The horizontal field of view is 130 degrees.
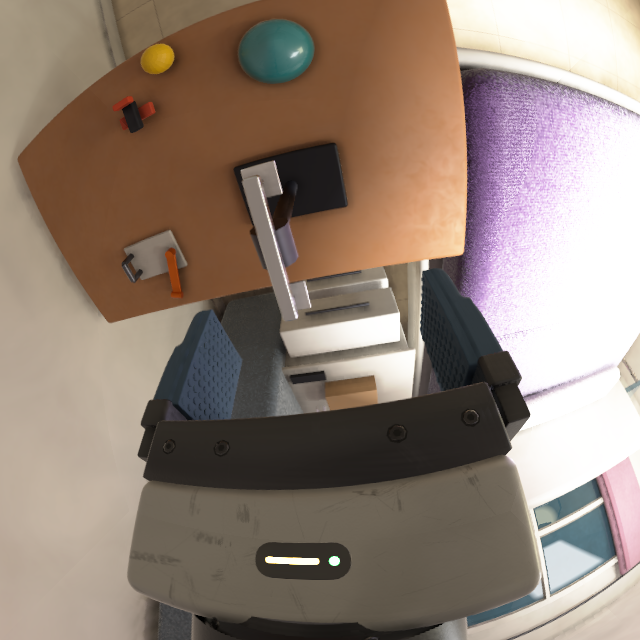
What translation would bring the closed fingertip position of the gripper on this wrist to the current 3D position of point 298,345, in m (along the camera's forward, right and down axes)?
(1.032, -0.089, 0.105)

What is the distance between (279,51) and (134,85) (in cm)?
27.0

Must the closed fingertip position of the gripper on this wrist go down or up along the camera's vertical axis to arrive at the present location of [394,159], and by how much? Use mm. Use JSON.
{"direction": "up", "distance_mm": 277}

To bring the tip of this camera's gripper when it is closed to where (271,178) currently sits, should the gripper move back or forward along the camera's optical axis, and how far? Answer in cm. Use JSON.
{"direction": "forward", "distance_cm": 12.0}

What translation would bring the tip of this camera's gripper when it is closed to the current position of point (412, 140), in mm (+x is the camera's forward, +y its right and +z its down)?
(264, 157, -306)

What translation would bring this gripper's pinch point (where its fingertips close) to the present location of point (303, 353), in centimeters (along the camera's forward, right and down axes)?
(106.6, -7.1, 14.3)

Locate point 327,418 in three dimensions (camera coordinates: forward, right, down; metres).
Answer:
(0.065, 0.002, 0.024)

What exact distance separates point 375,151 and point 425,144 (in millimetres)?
91

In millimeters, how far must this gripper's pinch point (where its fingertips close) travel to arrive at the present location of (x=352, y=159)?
403

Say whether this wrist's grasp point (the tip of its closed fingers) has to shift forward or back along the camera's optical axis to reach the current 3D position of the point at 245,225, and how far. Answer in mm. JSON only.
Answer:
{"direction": "forward", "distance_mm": 371}

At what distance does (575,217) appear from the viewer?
1.972ft

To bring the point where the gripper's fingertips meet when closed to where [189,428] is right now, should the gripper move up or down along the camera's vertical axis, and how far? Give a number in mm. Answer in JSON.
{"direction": "down", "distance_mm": 30}

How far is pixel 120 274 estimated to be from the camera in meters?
0.558

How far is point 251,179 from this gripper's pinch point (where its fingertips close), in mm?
159

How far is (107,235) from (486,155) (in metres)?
0.925

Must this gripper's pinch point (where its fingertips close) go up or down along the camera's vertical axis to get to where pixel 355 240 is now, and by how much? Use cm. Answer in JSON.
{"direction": "up", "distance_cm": 15.4}

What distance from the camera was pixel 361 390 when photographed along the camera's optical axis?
1.149 metres

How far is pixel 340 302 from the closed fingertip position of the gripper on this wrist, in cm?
104.8

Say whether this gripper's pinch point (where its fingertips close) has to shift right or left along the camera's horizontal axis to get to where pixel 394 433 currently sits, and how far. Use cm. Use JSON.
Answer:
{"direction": "right", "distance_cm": 1.6}

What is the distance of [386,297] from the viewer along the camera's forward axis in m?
1.137
